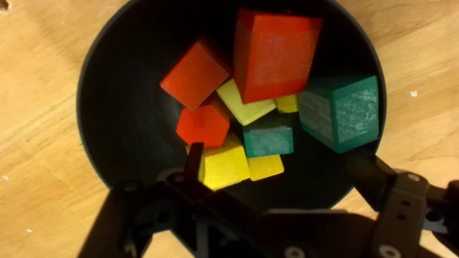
From the camera's point of view, which is nearer: the large green block at x=340, y=111 or the smaller yellow block at x=266, y=167?
Answer:
the large green block
Judging by the image, how wide do you think the large green block at x=340, y=111 is? Round it.
Answer:
roughly 5 cm
Guess how far the small green block at x=270, y=141 is from the lens. Round it.
Answer:
roughly 19 cm
I need to know which is nearer the camera, the large red block at x=281, y=57 or the black bowl at x=129, y=118.
Answer:
the large red block
